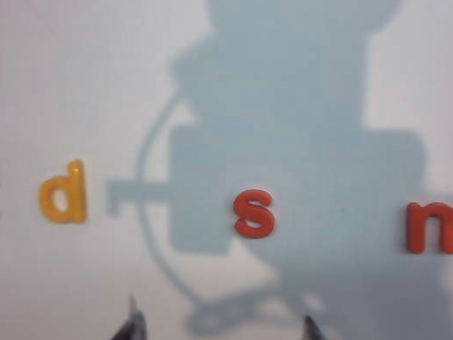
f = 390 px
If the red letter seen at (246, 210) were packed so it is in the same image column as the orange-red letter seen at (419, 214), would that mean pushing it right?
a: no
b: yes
b
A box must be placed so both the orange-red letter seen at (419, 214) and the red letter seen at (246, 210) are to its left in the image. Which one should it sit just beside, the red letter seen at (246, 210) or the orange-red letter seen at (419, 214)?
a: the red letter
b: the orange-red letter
b
